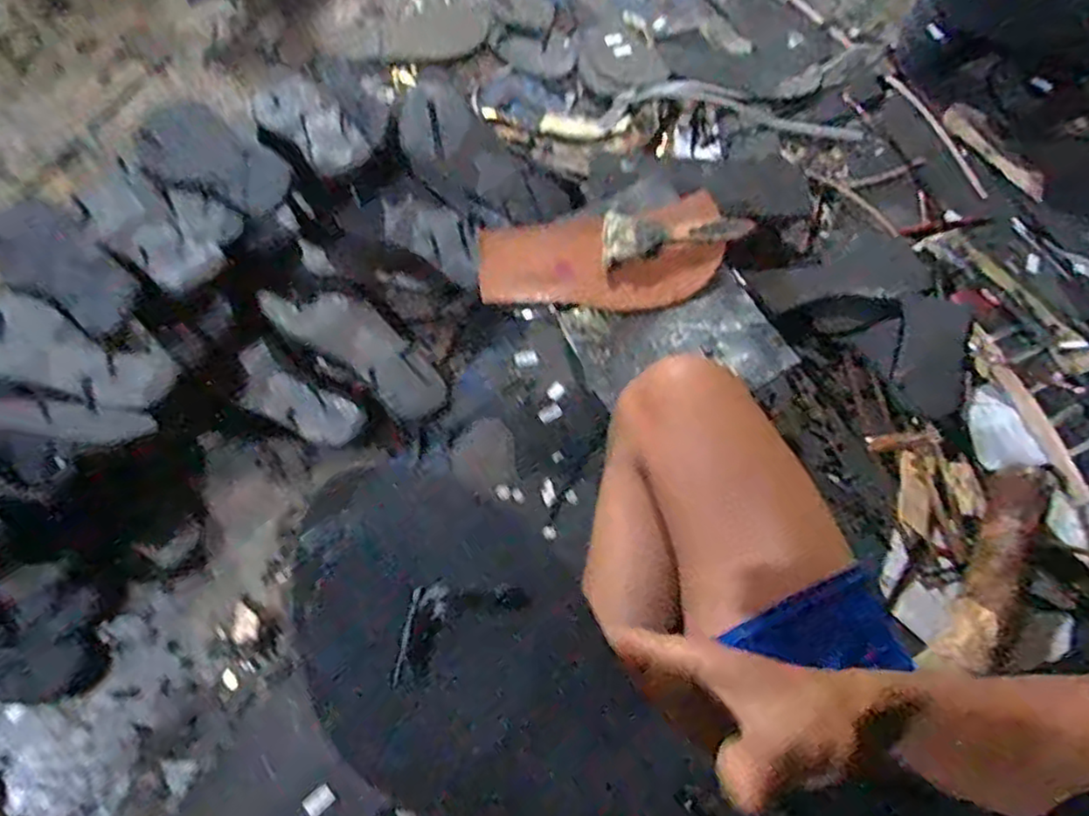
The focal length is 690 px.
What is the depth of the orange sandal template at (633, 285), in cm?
68.8
